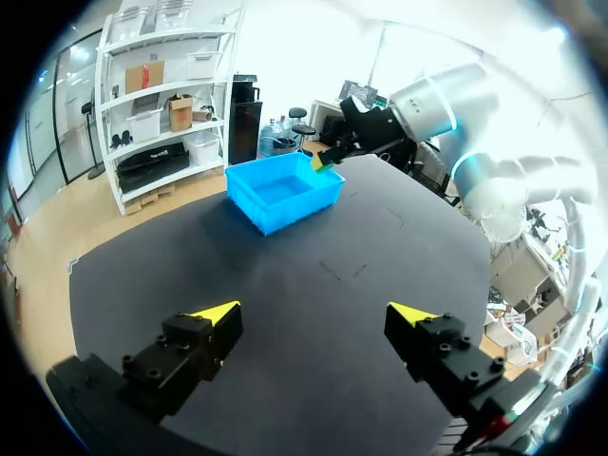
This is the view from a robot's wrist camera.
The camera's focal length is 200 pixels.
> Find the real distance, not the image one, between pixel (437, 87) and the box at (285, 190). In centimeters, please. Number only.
40.4
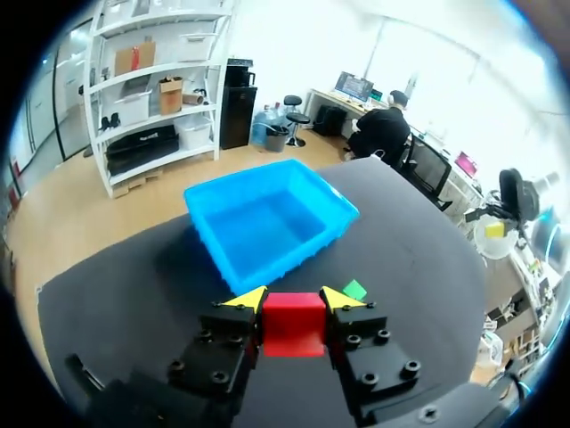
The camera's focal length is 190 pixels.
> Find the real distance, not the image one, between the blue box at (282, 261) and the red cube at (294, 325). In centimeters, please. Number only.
12.1
